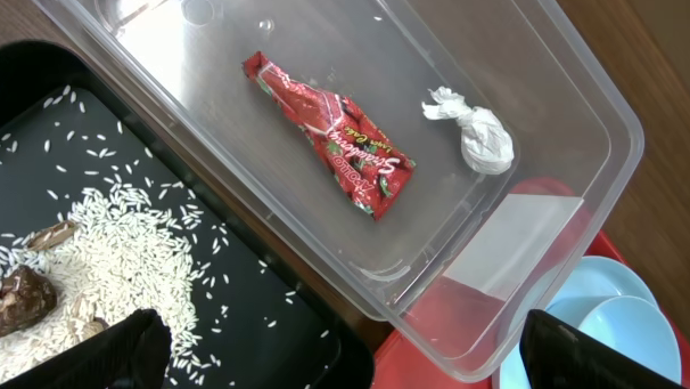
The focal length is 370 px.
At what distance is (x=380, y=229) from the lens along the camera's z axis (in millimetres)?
272

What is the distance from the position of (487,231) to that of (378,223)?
0.078m

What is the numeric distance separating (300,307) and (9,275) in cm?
16.1

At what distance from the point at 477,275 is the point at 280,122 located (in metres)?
0.164

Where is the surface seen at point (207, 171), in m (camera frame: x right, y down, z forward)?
(-0.089, -0.015, 0.239)

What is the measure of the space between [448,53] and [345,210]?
5.74 inches

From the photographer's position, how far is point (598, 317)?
327 millimetres

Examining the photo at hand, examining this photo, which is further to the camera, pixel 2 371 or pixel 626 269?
pixel 626 269

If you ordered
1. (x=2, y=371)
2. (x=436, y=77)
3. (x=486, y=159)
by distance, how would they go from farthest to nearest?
(x=436, y=77), (x=486, y=159), (x=2, y=371)

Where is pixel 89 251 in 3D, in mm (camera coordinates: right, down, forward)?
(-151, 34, 216)

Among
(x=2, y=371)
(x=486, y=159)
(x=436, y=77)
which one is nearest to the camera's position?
(x=2, y=371)

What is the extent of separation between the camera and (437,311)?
0.237 meters

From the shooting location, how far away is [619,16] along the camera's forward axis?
1.185 feet

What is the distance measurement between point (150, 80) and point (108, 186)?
6.9cm

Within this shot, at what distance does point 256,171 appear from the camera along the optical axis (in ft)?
0.816

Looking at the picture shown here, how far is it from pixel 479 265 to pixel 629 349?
22.3 centimetres

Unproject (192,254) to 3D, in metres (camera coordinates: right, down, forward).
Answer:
(-0.096, 0.038, 0.234)

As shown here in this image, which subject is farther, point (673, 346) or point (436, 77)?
point (673, 346)

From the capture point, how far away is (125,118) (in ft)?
0.724

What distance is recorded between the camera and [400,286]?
10.72 inches

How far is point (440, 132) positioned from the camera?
0.289 meters

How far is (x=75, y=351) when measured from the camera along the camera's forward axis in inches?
2.72
